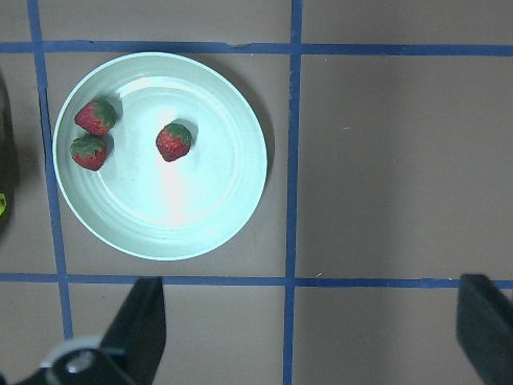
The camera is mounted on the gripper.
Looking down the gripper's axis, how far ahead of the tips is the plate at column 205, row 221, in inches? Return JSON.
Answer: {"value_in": 12}
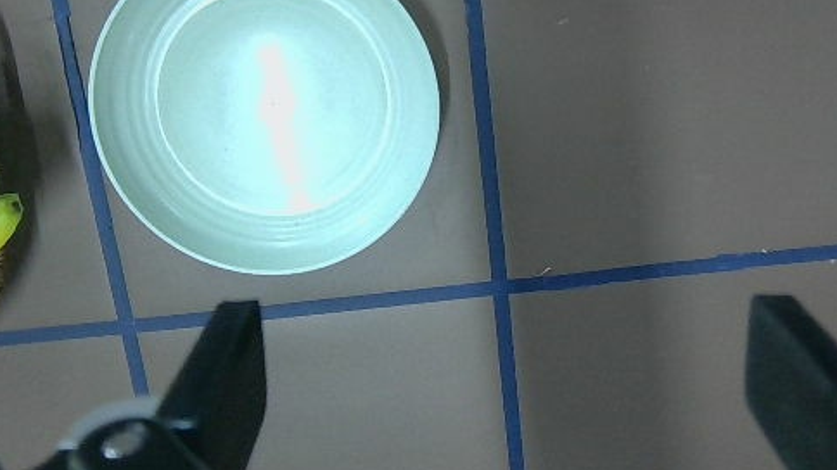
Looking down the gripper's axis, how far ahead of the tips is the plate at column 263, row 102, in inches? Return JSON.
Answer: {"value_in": 12}
